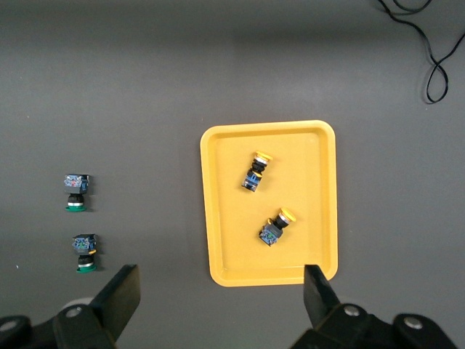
With the gripper opened to 15 centimeters, will the yellow tray fit between the fingers?
nope
